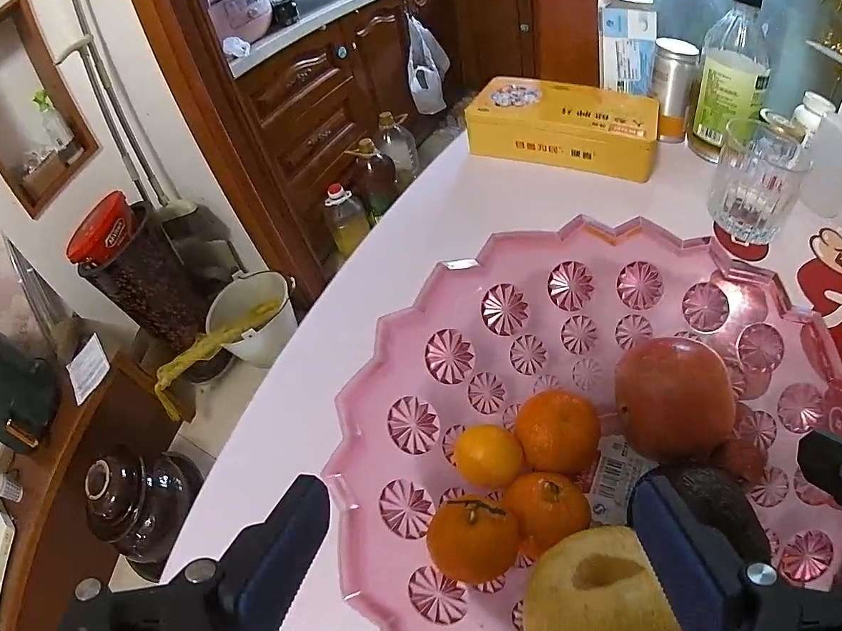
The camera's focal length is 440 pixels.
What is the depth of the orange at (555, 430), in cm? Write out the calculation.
Real size ≈ 4.4 cm
Edge pixels: (515, 425), (600, 437)
Size in the image = √((600 - 515)² + (437 - 425)²) = 86 px
Distance from the camera = focal length × real size / size in the image = 440 × 4.4 / 86 = 22.5 cm
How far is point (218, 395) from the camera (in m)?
1.150
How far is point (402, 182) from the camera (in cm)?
138.1
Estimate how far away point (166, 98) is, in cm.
66.6
